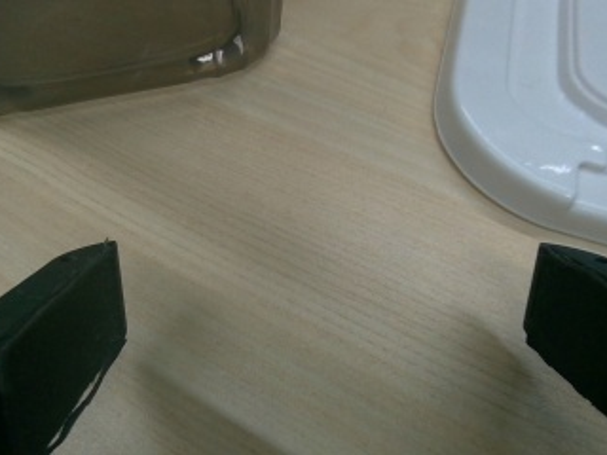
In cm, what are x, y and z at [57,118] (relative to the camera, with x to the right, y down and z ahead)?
(-8.4, -3.7, 13.7)

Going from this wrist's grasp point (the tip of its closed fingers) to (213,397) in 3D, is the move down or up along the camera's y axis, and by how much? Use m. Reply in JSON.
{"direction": "down", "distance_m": 0.034}

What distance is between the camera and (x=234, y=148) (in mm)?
131

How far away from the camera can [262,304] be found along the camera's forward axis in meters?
0.11

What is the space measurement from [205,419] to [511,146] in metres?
0.11

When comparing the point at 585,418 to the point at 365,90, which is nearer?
the point at 585,418

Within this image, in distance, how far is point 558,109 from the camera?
0.427ft

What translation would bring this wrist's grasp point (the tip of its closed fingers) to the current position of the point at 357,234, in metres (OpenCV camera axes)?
(0.011, -0.005, 0.005)

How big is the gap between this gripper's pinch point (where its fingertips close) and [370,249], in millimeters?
15

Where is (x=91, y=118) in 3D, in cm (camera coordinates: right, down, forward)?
(-7.2, -3.7, 13.7)

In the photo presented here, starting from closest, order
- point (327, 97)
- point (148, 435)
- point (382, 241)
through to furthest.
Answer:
point (148, 435)
point (382, 241)
point (327, 97)

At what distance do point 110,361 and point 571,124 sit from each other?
0.14 meters

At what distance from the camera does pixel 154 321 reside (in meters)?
0.10

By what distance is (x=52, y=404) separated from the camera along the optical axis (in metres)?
0.06

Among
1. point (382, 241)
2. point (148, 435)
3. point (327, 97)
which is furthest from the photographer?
point (327, 97)

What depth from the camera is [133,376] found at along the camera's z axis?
0.323 feet

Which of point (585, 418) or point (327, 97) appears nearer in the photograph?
point (585, 418)

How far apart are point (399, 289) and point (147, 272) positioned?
6.8cm

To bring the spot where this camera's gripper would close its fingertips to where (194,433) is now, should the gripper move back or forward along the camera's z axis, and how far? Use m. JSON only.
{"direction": "back", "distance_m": 0.020}

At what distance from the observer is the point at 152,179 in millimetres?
125

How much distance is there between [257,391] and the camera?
0.319 ft

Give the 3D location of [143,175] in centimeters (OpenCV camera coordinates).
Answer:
(-5.0, -1.6, 12.6)

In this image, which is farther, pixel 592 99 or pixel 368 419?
pixel 592 99

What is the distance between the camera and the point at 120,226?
0.386ft

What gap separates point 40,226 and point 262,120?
0.247 feet

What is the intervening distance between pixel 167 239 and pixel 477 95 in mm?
100
